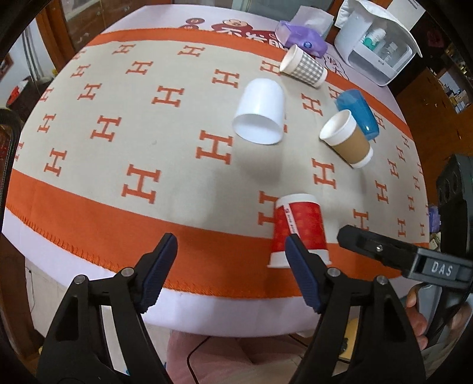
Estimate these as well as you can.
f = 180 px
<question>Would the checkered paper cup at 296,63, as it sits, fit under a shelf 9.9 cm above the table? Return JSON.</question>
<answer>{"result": true}</answer>
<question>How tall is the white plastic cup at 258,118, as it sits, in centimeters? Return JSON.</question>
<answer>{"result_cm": 5.8}</answer>
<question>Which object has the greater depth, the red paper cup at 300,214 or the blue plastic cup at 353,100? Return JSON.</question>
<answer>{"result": "blue plastic cup"}</answer>
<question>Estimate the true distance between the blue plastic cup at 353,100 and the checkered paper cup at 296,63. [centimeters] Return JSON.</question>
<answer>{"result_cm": 13.9}</answer>
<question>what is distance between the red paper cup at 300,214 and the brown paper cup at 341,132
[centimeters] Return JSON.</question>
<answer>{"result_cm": 15.6}</answer>
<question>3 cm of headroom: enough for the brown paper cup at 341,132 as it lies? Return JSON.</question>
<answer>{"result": false}</answer>
